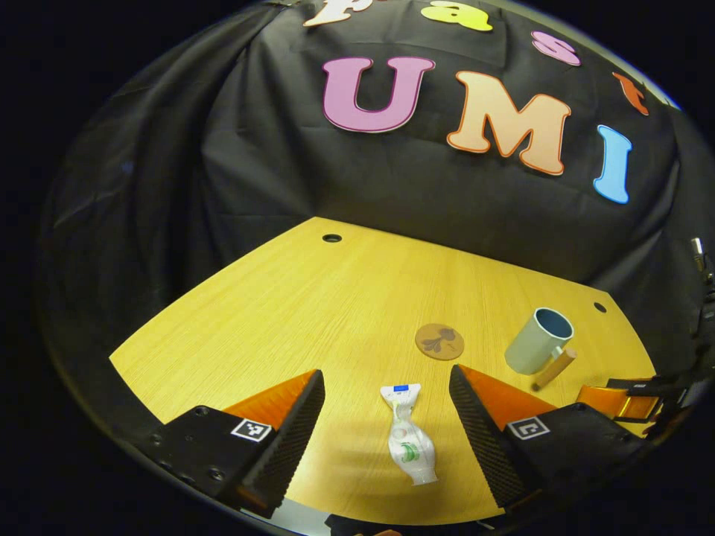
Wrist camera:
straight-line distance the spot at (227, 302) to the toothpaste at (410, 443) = 0.356 meters
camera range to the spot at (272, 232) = 0.769 meters
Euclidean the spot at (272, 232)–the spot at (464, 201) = 0.609 meters
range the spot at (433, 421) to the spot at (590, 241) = 0.703 meters
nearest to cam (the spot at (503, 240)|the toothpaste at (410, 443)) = The toothpaste at (410, 443)
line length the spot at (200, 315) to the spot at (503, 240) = 0.736 meters
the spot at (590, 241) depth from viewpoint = 0.442 meters
